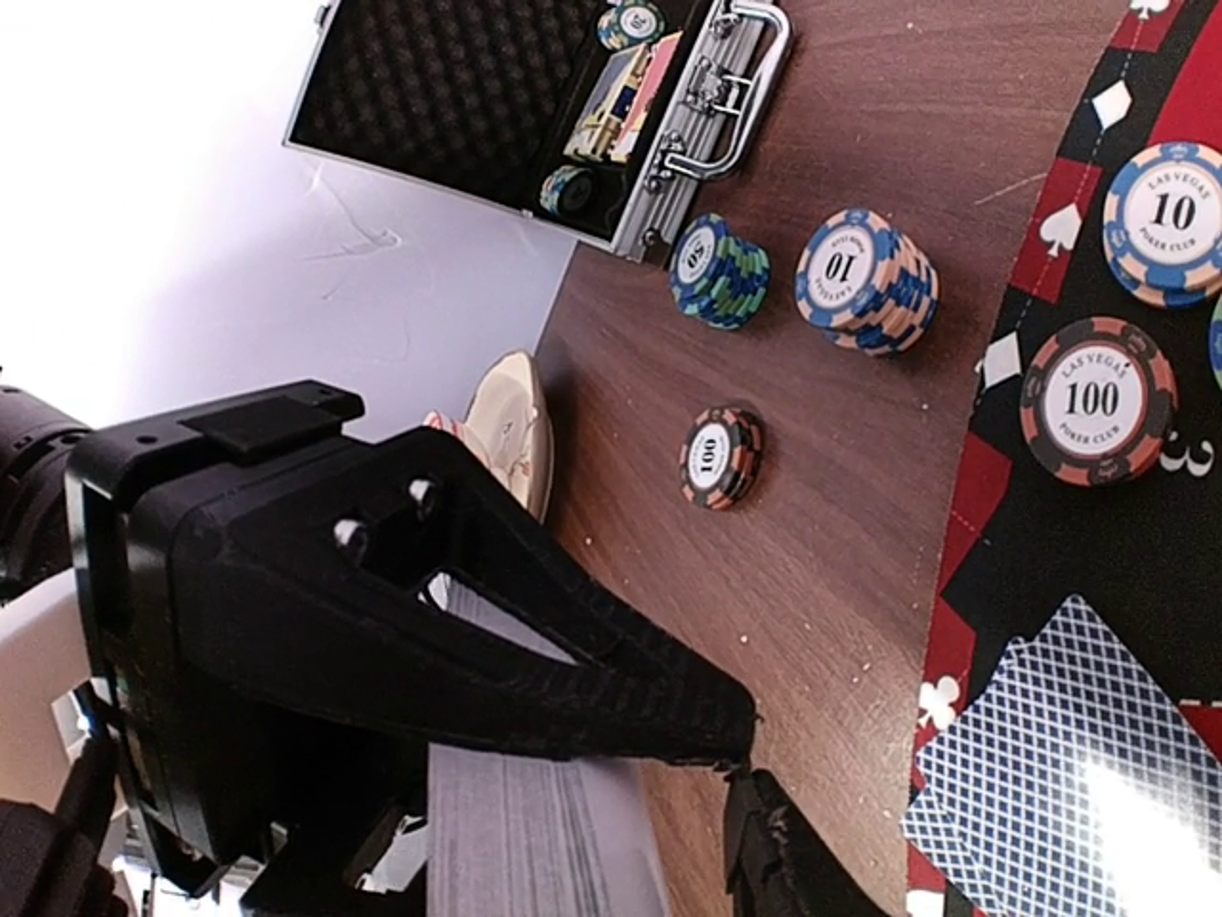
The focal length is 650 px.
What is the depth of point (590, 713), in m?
0.078
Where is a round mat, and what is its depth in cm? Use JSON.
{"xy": [1043, 553], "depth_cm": 13.4}
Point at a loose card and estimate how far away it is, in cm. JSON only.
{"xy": [1072, 746], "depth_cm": 11.3}
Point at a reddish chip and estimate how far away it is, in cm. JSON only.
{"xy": [1095, 400], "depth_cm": 12.0}
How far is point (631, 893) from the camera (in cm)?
6.1
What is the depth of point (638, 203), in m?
0.318
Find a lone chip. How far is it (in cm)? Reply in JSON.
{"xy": [720, 455], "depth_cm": 24.9}
